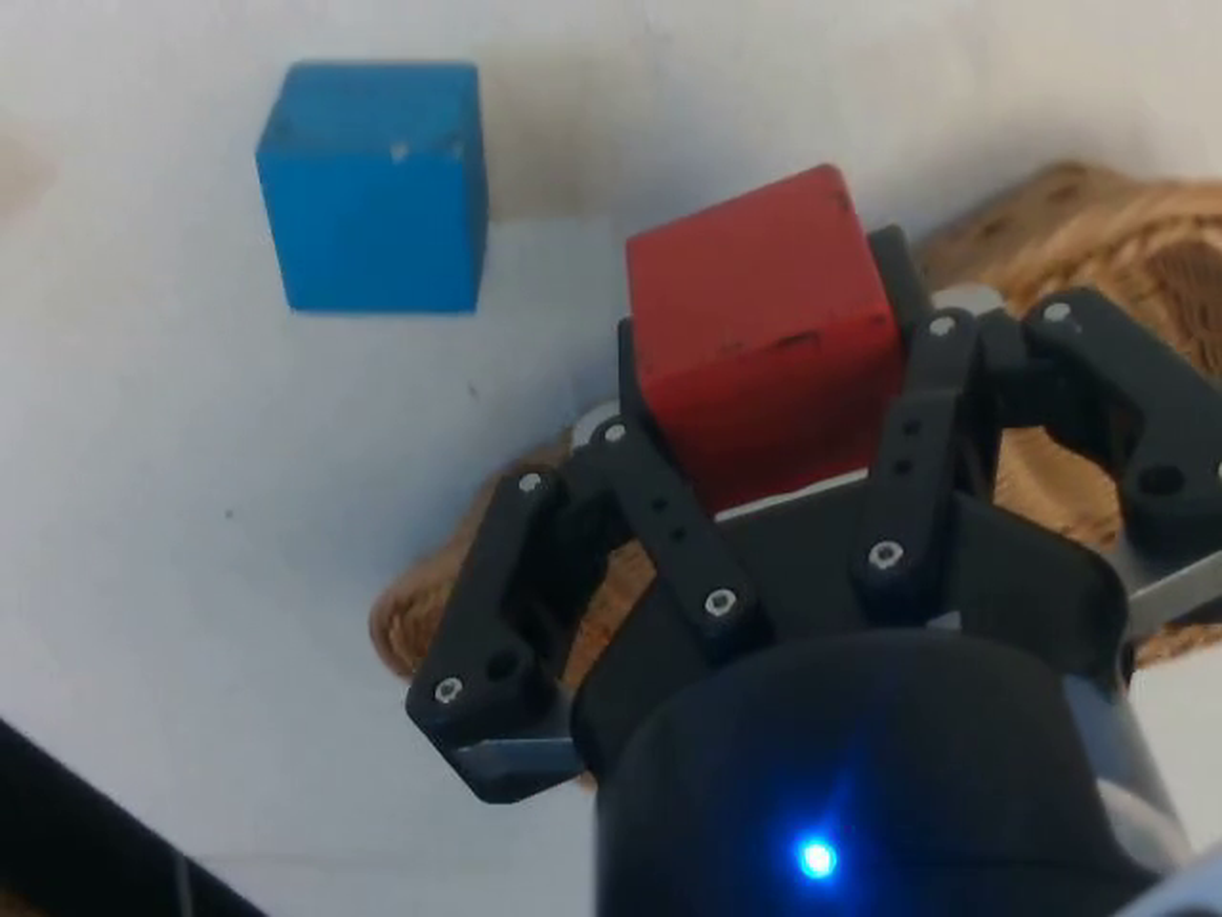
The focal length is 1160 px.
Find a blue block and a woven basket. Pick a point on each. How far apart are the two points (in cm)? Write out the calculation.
Blue block: pixel (371, 148), depth ≈ 27.9 cm
Woven basket: pixel (1083, 224), depth ≈ 28.1 cm
Gap across the image ≈ 17.2 cm
Depth gap = 28.1 - 27.9 = 0.2 cm
Distance = √(gap across the image² + depth gap²) = √(17.2² + 0.2²) = 17.2 cm
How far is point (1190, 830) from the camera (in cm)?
61.4
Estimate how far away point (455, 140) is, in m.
0.281
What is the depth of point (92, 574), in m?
0.463
